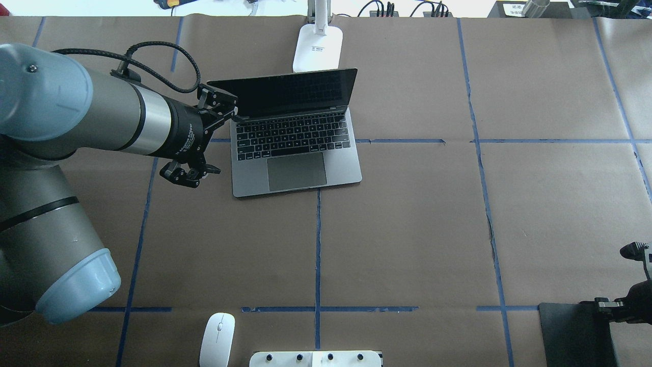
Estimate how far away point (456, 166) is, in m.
0.879
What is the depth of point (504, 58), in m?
0.990
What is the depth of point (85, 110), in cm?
30.8
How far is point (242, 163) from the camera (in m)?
0.863
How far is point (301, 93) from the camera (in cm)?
91.3
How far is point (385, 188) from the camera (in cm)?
85.4
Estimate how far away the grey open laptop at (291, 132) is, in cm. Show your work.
Actual size ~ 31.2 cm
Edge pixels: (229, 138), (353, 125)
Size in pixels = sqrt((353 - 229)**2 + (138 - 125)**2) = 125 px
Focal length ~ 360 px
Distance from the camera = focal length * actual size / size in pixels = 360 * 31.2 / 125 = 89.9 cm
